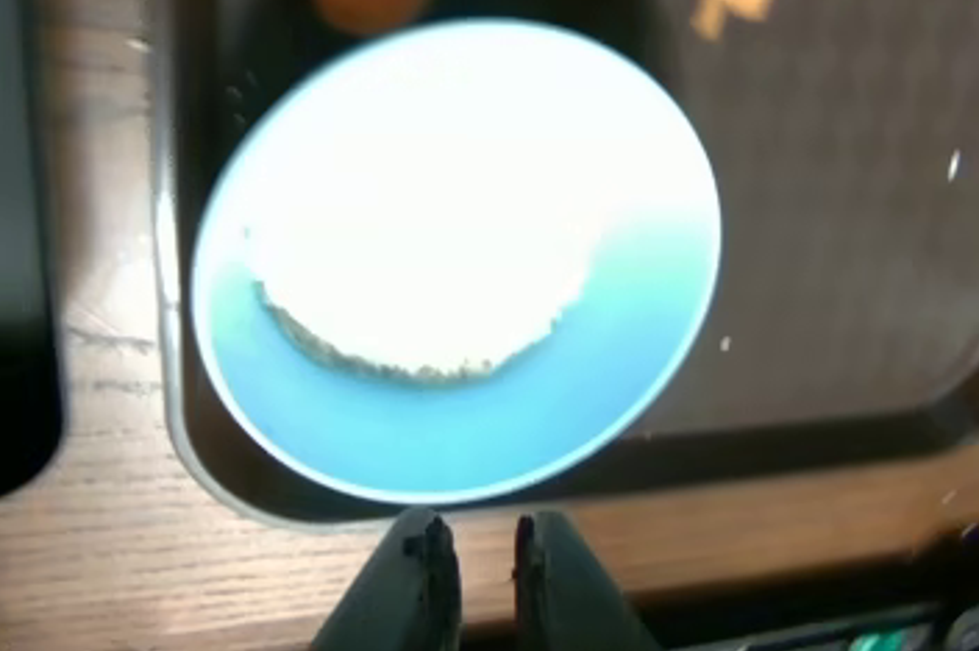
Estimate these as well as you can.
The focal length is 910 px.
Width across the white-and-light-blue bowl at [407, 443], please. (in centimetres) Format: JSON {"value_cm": 11.7}
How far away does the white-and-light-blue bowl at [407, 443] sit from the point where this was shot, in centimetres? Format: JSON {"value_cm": 23.4}
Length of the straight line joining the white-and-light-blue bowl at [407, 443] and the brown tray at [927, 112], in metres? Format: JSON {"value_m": 0.183}
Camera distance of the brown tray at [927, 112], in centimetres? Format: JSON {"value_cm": 27.2}
